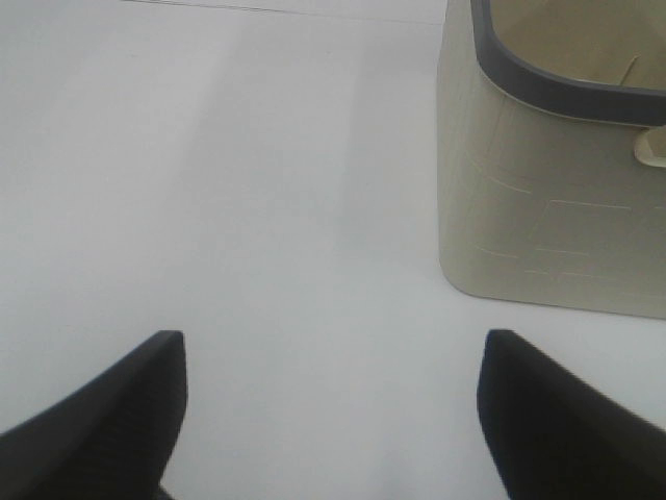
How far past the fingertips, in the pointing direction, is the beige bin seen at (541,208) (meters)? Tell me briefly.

Approximately 0.198 metres.

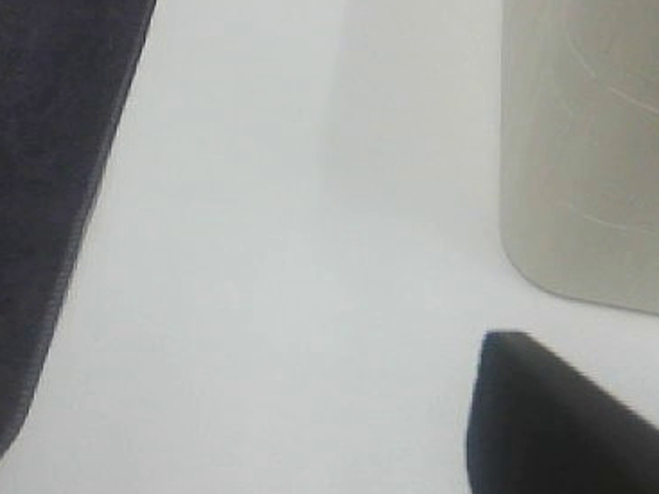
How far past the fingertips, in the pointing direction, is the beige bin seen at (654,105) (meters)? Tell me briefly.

Approximately 0.183 metres.

